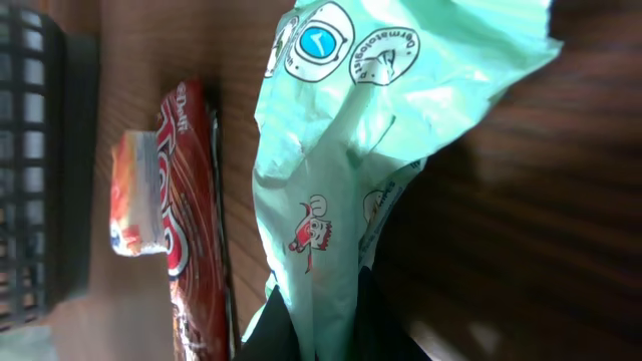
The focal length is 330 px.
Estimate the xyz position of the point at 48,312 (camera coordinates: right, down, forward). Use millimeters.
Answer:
(-316, 157, 378)

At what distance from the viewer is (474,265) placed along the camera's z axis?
0.082 m

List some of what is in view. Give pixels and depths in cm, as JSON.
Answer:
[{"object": "mint-green packet", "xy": [351, 170], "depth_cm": 7.9}]

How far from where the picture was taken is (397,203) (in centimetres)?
9.7

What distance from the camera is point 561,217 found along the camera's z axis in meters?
0.069

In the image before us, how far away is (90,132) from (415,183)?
379 mm

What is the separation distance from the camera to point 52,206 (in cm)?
34.0

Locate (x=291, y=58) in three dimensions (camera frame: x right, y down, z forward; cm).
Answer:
(-0.6, -2.9, 7.8)

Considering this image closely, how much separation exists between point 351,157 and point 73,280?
44.8 centimetres

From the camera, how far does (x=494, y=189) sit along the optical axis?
78 mm

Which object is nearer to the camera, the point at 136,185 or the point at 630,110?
the point at 630,110

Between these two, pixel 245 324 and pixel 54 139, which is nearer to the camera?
pixel 245 324

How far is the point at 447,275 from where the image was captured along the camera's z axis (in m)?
0.087

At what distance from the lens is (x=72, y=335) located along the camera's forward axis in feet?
1.616

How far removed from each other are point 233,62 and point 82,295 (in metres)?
0.409

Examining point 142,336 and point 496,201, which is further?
point 142,336

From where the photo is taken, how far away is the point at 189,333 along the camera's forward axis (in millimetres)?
151

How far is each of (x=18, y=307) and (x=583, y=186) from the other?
49.1cm
